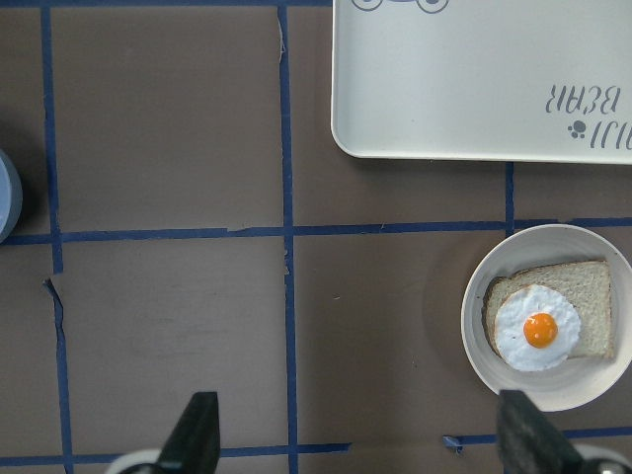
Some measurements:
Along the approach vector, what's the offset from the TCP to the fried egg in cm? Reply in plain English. Along the tool axis, the fried egg sits beyond the tool tip by 30.6 cm.
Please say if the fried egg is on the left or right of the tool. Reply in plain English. To bring the tool in line with the fried egg, nudge it right.
